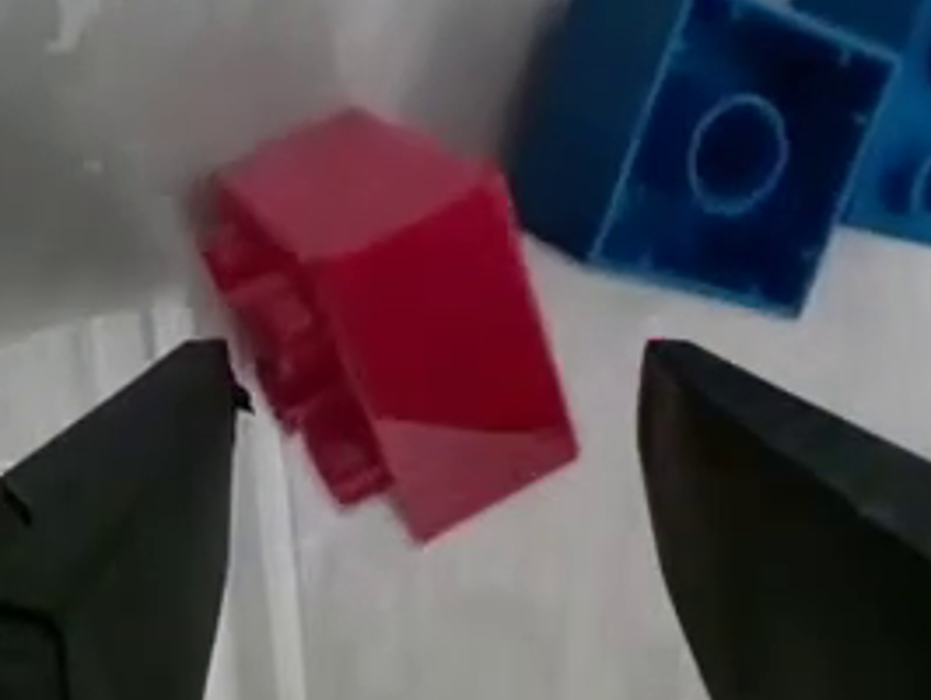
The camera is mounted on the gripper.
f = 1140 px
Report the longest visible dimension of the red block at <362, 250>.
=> About 0.04 m.
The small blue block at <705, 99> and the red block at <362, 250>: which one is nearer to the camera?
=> The red block.
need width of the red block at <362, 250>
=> About 0.03 m.
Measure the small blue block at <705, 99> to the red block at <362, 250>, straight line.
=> About 0.05 m.
